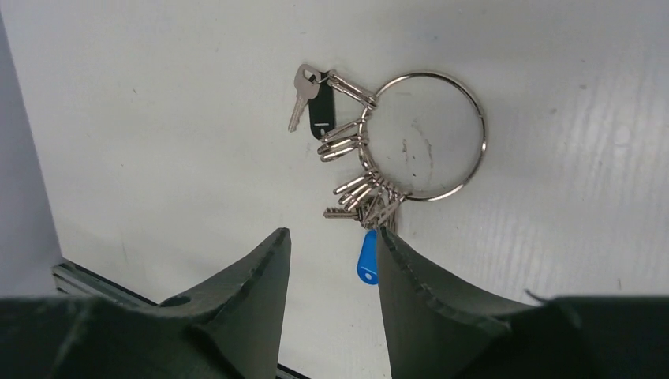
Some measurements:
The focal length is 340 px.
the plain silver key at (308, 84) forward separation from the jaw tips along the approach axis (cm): 14.0
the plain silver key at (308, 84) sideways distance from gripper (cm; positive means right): -1.9
